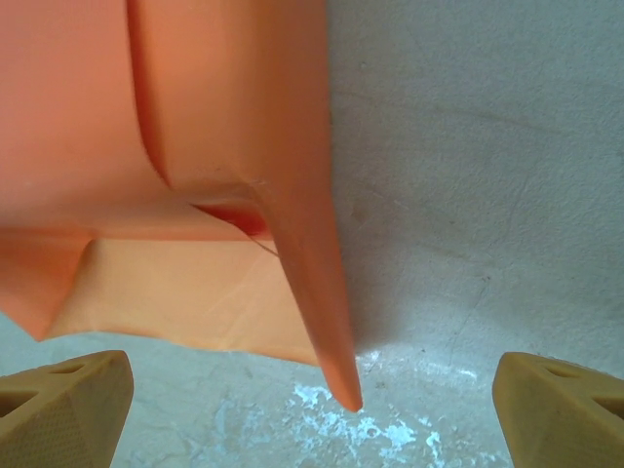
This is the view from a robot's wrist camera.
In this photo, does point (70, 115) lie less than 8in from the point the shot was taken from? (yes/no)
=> Yes.
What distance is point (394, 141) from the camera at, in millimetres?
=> Roughly 130mm.
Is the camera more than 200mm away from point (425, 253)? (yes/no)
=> No.
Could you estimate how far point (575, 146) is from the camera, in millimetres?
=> Roughly 108mm from the viewpoint.
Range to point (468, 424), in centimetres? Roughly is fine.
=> About 13cm from the camera.
